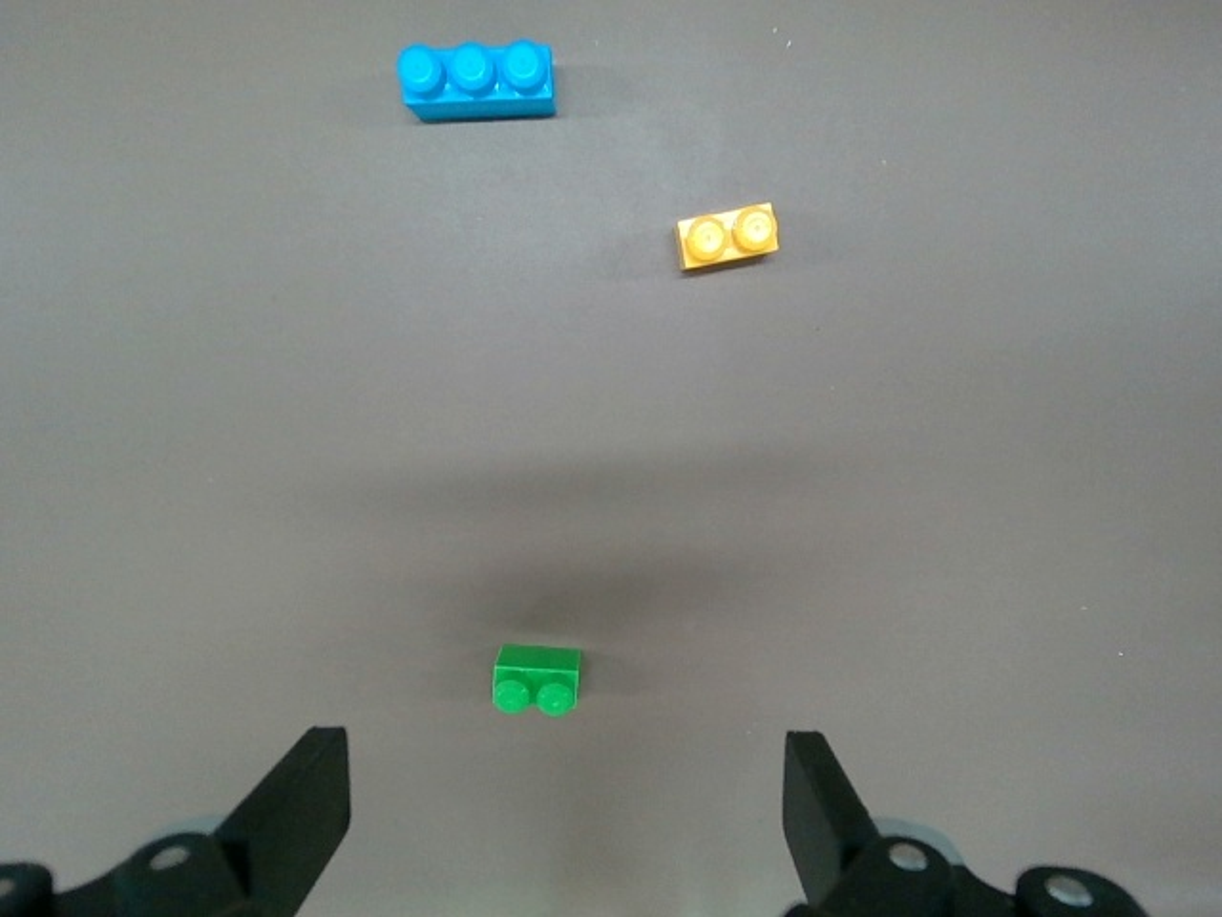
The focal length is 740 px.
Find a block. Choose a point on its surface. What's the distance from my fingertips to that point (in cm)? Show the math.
Where the fingertips would meet: pixel (570, 746), depth ~ 16.4 cm
Block: pixel (472, 81), depth ~ 45.4 cm
Ahead = object depth - fingertip depth = 45.4 - 16.4 = 29.0 cm
Right of the fingertips ~ -7.9 cm
Down from the fingertips ~ -30.0 cm
Straight-line distance = sqrt(ahead**2 + right**2 + down**2) = sqrt(29.0**2 + (-7.9)**2 + (-30.0)**2) = 42.5 cm
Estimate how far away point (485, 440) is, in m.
0.54
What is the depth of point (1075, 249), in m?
0.52
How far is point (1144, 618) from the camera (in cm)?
58.5
